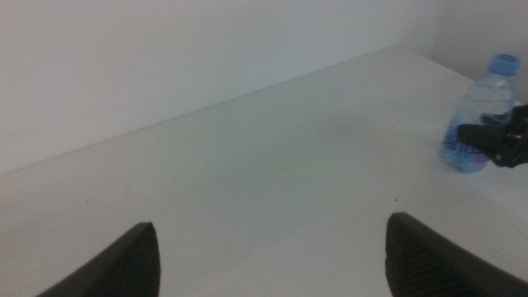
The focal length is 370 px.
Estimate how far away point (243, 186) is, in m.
0.547
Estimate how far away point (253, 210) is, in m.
0.506
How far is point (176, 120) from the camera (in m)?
0.685
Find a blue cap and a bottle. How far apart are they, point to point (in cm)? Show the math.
Blue cap: pixel (505, 66), depth ≈ 48.1 cm
Bottle: pixel (488, 101), depth ≈ 50.5 cm
Gap in the image plane ≈ 4.3 cm
Depth gap = 50.5 - 48.1 = 2.4 cm
Distance = sqrt(gap in the image plane^2 + depth gap^2) = sqrt(4.3^2 + 2.4^2) = 4.9 cm
